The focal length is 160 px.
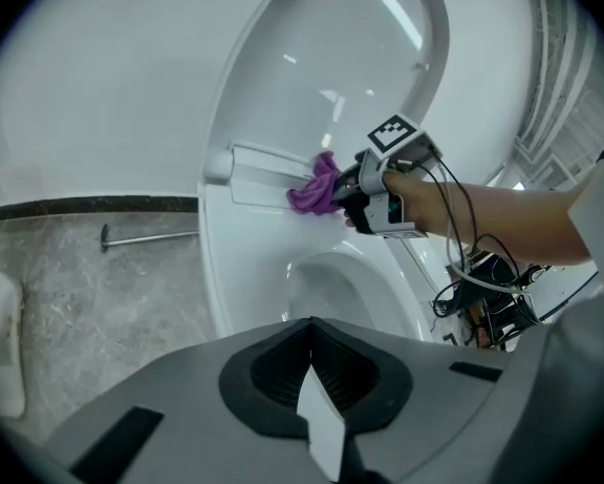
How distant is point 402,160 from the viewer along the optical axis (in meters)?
0.168

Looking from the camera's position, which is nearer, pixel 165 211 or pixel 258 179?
pixel 258 179

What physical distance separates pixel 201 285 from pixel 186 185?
1.344ft

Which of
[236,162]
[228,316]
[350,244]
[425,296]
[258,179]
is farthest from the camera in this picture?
[425,296]

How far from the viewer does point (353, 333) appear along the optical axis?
82 mm

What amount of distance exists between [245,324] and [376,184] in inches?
8.19

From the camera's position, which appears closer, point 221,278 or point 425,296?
point 221,278

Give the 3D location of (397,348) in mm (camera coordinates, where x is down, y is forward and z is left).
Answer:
(52, 62, -46)

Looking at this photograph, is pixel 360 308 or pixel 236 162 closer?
pixel 236 162

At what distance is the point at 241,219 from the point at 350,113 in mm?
280

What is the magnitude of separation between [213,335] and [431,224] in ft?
2.074

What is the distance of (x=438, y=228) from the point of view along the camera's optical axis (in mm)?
157

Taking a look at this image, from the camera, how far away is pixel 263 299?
0.529 ft

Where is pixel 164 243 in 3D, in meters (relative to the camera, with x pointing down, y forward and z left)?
(0.006, 0.533, 0.561)

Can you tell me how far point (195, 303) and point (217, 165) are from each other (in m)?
0.502

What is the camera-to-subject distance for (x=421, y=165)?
170 mm

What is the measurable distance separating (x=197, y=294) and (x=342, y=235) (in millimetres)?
535

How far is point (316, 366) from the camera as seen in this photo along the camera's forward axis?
0.096 meters

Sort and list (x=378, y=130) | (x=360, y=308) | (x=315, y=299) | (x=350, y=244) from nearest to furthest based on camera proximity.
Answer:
(x=378, y=130)
(x=350, y=244)
(x=360, y=308)
(x=315, y=299)

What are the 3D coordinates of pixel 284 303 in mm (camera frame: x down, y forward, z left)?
(70, 174, 20)

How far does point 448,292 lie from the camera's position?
21.64 inches

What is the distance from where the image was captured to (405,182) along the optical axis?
166 mm

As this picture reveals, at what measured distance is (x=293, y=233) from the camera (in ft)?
0.782
